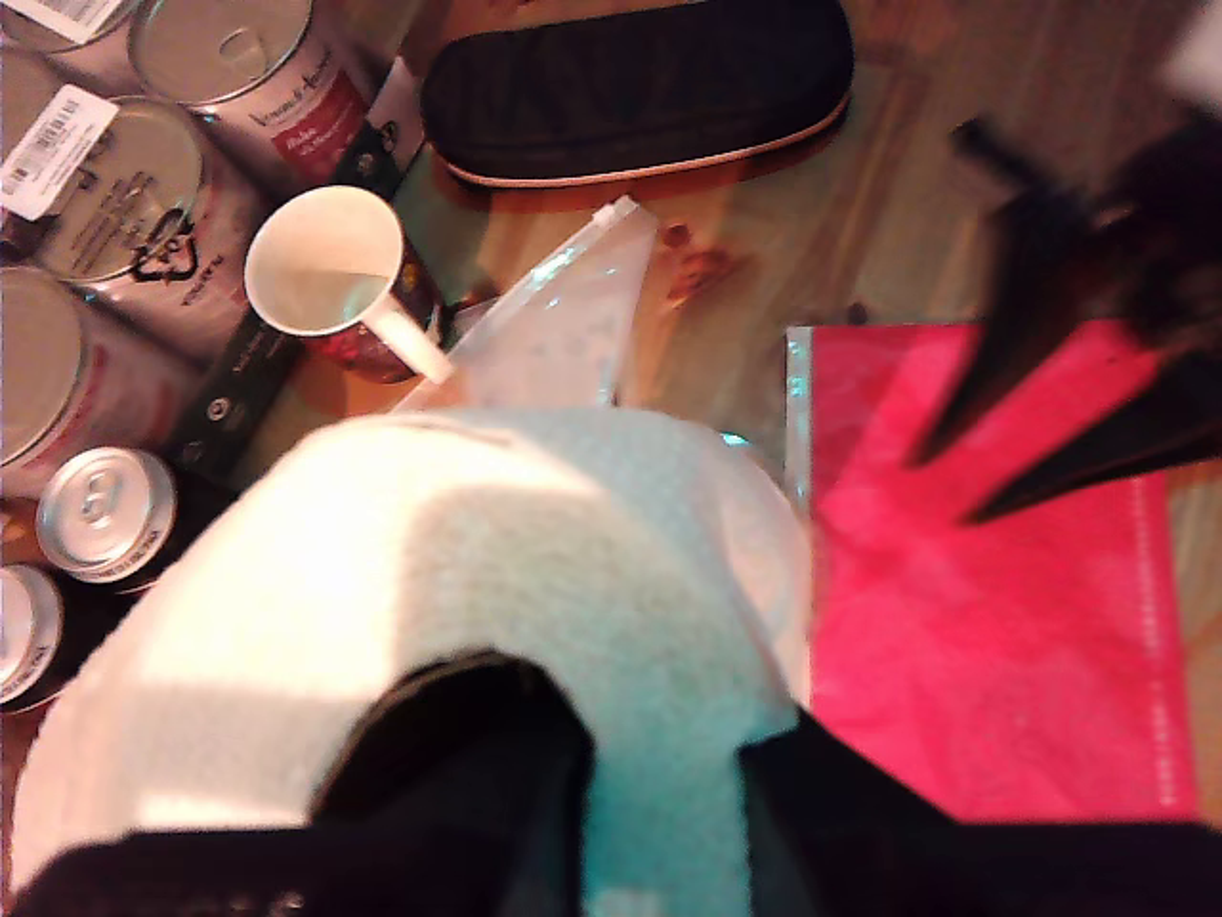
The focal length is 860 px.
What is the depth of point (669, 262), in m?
0.487
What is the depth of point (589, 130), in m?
0.475
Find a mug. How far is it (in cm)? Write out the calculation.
Location: (337, 277)
Edges: (324, 354), (398, 224)
Size in the image = sqrt((398 - 324)^2 + (354 - 224)^2) = 150 px
Real size: about 7.6 cm
Distance from the camera = focal length * real size / size in the image = 860 * 7.6 / 150 = 43.6 cm
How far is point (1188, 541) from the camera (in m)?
0.394
